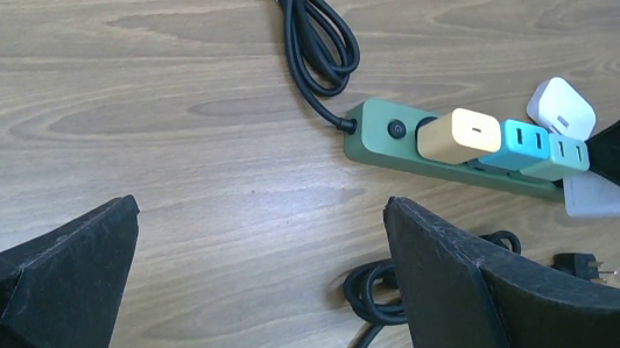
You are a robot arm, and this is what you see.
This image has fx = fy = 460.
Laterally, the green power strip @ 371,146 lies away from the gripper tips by 0.076 m to the right.
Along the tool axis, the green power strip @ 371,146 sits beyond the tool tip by 0.141 m.
